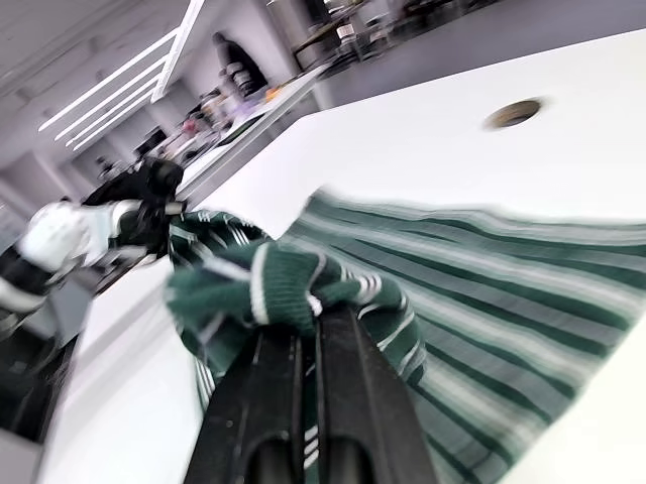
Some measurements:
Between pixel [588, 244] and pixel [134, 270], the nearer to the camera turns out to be pixel [588, 244].
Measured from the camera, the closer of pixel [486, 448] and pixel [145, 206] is pixel [486, 448].
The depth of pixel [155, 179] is 0.339 m.
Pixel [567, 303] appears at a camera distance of 0.164 m.
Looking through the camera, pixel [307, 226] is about 0.389 m away.
